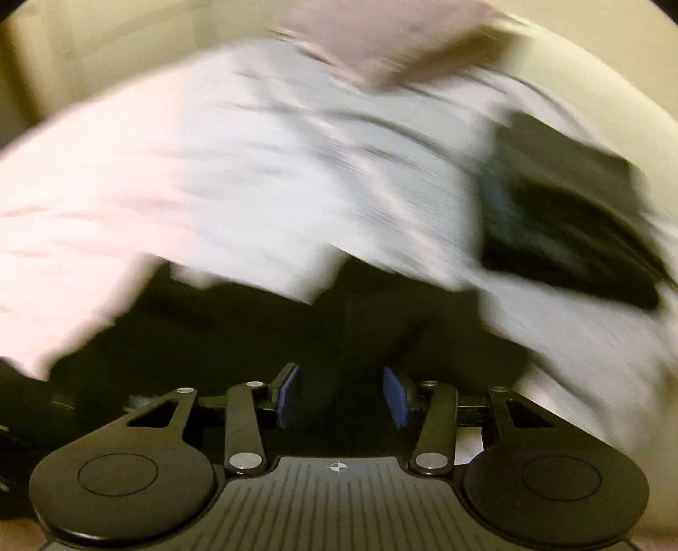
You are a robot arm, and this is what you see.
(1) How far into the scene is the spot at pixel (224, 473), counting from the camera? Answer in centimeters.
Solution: Approximately 5.5 centimeters
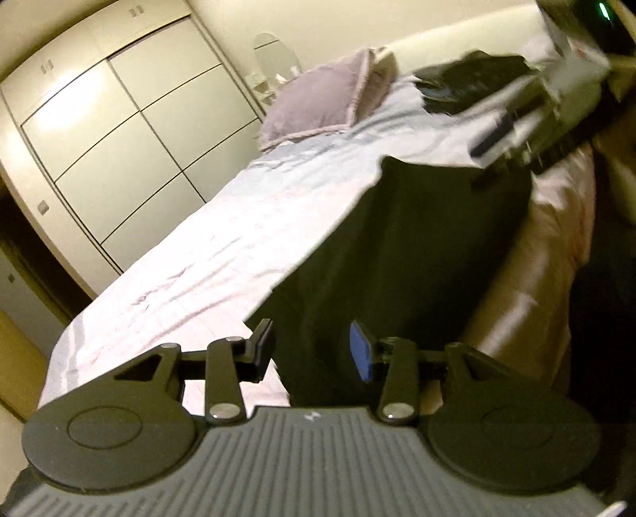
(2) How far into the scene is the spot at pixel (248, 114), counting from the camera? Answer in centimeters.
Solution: Approximately 213.2 centimeters
